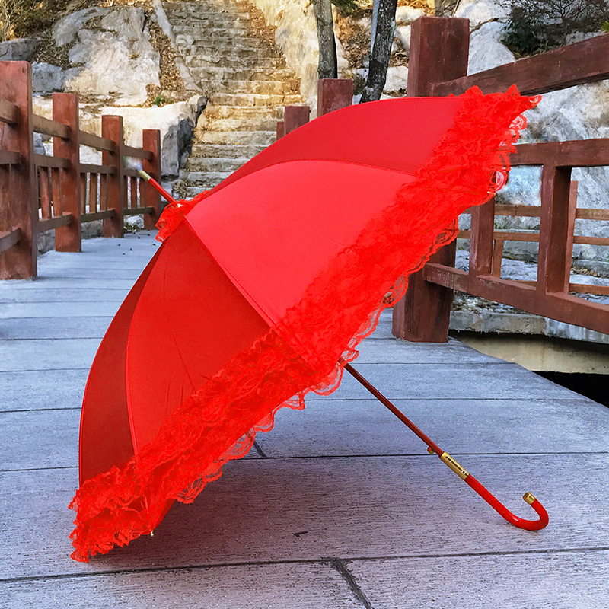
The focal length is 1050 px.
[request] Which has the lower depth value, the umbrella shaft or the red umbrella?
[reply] the red umbrella
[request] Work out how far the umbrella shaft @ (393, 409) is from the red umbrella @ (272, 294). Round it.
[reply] 0.5 m
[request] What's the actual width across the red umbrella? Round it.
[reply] 1.0 m
